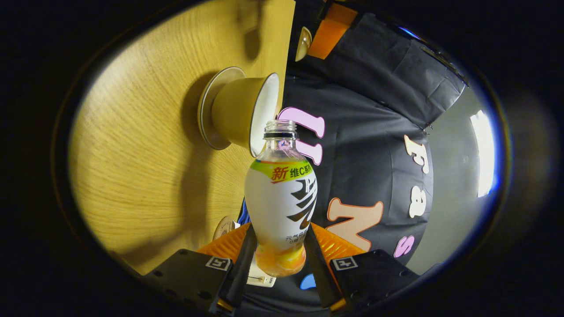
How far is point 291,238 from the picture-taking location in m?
0.10

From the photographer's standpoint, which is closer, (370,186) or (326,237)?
(326,237)

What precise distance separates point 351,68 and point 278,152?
953mm

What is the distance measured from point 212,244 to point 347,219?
2.345 ft

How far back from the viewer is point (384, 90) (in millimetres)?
661

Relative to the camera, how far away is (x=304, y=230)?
0.11m

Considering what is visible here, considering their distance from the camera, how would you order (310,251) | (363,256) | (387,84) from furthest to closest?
(387,84)
(310,251)
(363,256)

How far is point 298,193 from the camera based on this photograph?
0.10m

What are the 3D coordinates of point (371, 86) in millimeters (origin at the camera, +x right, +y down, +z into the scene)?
(584, -567, 670)

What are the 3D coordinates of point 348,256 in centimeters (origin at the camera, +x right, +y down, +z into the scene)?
(4.7, 7.7, 7.1)

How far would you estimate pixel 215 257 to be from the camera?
63mm

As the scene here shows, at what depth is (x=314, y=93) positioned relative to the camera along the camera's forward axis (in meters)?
0.71

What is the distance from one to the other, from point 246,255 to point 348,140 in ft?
2.52

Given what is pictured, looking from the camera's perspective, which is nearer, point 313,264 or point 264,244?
point 313,264

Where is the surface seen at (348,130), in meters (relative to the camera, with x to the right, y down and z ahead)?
(0.366, -0.201, 0.712)

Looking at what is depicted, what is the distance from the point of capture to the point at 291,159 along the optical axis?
0.10m

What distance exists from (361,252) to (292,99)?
31.83 inches

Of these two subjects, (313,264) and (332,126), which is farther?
(332,126)

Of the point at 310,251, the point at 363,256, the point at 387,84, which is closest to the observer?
the point at 363,256

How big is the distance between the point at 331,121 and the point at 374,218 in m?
0.66

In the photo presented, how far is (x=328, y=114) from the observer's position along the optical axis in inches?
28.26

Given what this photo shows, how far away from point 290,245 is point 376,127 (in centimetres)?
88.0

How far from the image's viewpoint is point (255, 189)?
0.315ft
